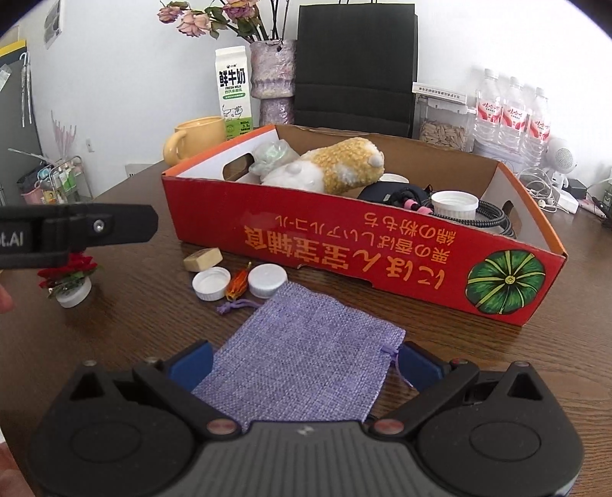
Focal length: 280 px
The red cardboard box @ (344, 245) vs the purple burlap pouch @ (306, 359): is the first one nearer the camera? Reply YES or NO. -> NO.
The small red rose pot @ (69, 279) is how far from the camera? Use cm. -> 18.7 cm.
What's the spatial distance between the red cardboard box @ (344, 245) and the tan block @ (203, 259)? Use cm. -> 10.6 cm.
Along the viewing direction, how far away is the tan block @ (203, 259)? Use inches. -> 8.2 in.
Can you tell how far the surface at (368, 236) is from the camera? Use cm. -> 18.1 cm.
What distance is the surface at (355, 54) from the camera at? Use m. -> 0.431 m.
